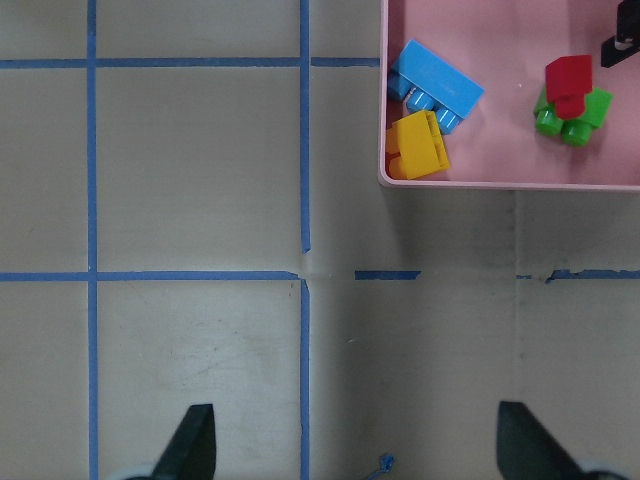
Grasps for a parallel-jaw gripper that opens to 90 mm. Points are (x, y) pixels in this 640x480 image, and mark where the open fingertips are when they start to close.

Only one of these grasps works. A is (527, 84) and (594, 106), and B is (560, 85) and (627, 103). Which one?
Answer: A

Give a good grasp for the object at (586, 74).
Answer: [[532, 119], [583, 48]]

